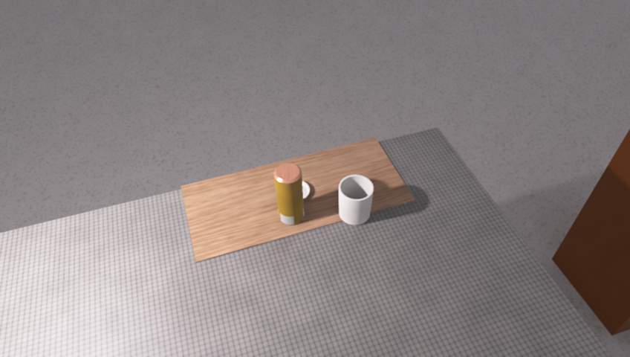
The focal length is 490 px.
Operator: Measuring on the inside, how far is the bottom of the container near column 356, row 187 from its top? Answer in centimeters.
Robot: 7.4 centimetres
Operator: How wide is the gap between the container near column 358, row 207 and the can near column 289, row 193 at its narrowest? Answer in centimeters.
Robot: 7.1 centimetres
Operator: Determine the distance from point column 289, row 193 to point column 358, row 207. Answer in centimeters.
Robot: 14.0 centimetres
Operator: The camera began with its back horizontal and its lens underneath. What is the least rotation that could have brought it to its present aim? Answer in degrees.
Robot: 43°
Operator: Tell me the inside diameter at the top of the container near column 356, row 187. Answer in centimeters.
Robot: 6.2 centimetres
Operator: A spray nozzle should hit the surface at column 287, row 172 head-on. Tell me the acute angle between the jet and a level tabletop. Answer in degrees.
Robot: 90°
